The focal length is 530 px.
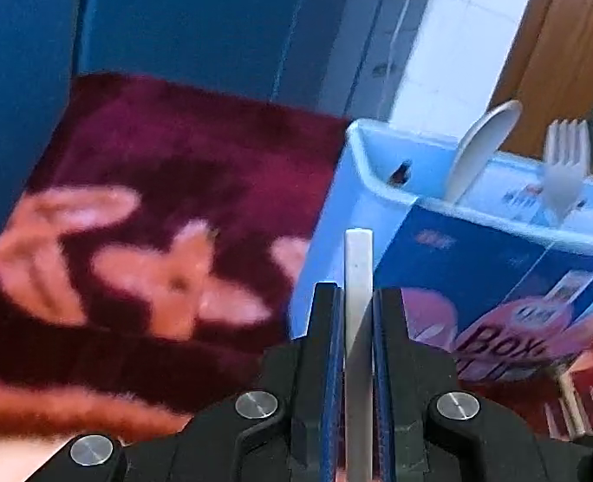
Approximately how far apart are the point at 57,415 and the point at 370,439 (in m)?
0.154

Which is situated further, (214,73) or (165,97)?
(214,73)

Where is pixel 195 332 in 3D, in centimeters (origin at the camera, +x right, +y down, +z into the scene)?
(-5.6, 5.1, 29.2)

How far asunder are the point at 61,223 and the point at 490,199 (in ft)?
0.823

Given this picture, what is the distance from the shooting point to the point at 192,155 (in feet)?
1.345

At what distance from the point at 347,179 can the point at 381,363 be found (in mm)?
148

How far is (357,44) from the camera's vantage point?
3.937ft

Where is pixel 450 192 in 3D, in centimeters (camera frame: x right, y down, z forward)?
(7.6, -2.4, 25.8)

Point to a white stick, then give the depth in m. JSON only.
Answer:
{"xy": [357, 400], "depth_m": 0.119}

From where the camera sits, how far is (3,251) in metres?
0.282

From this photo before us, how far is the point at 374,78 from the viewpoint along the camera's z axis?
1411 mm

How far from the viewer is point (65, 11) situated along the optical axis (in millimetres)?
507

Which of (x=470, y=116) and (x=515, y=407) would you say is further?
(x=470, y=116)

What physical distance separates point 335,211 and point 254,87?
733 millimetres

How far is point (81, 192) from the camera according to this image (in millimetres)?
334

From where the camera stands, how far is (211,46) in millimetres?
762

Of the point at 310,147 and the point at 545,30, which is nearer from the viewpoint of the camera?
the point at 310,147

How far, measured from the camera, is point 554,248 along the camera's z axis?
0.211m
